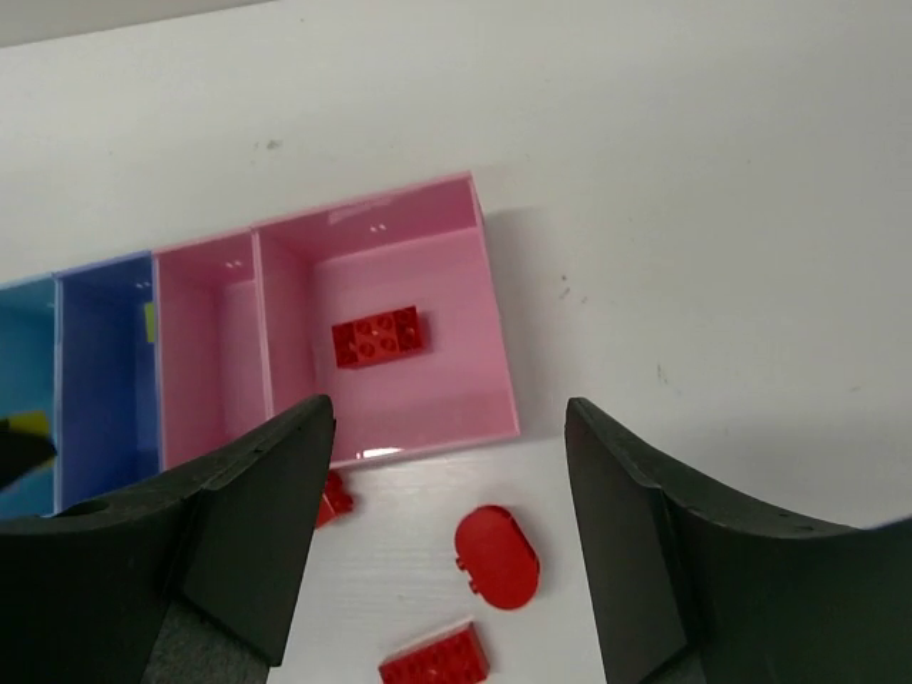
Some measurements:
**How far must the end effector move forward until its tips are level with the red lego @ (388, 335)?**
About 7 in along the axis.

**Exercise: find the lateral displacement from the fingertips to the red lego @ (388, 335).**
Just about 2 in to the left.

